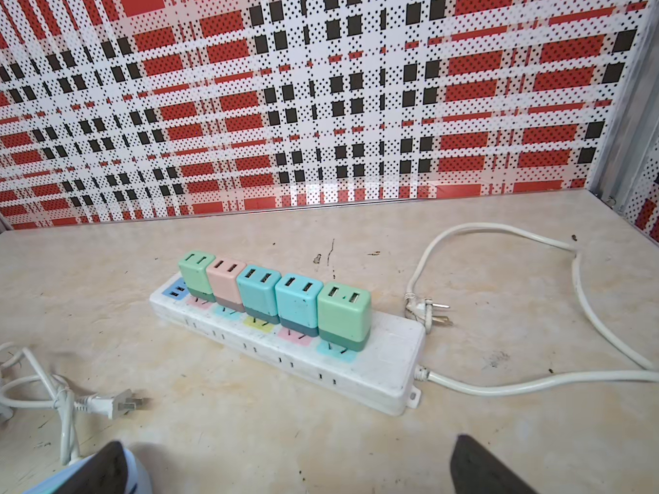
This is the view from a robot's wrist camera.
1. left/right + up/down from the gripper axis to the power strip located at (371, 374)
Right by 6.9 cm and down by 9.3 cm
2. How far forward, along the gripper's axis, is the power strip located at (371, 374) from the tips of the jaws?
13.8 cm
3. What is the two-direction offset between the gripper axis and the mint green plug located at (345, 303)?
Right by 4.8 cm and down by 4.6 cm
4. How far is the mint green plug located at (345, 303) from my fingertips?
17.4 cm
